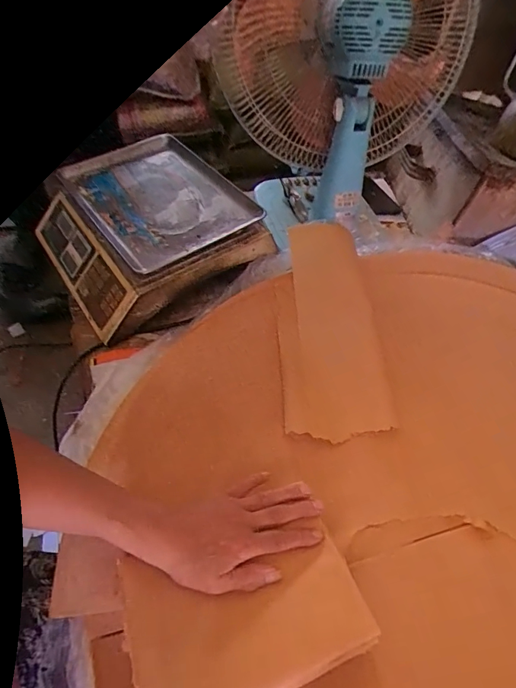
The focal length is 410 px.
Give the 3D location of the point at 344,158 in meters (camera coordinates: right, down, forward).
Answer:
(0.146, -0.314, 0.700)

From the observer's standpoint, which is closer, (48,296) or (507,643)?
(507,643)

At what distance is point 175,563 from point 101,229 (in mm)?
490

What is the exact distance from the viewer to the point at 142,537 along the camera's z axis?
380 mm

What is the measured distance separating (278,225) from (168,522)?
593 millimetres

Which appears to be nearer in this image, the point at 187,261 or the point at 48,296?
the point at 187,261

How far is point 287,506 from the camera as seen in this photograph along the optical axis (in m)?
0.419

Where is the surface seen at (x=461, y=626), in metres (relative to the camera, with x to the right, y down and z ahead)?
(0.210, 0.292, 0.427)

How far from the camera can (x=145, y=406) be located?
539 mm

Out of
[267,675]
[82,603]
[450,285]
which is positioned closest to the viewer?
[267,675]

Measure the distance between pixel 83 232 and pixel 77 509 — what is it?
0.461 meters

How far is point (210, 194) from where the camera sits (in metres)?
0.709

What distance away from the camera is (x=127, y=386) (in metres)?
0.559

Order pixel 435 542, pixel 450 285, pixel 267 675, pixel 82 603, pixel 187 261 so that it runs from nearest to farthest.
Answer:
pixel 267 675, pixel 82 603, pixel 435 542, pixel 187 261, pixel 450 285

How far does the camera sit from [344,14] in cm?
52.1

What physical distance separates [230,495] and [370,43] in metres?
0.601

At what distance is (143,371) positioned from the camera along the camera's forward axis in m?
0.575

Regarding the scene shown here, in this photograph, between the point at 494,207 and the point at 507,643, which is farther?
the point at 494,207

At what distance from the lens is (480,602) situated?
1.435ft

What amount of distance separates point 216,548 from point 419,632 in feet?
0.769

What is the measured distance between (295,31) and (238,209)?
26.0 centimetres

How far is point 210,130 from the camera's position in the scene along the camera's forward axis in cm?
143.7

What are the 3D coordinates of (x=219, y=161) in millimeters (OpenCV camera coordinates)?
(-104, -496, 1121)
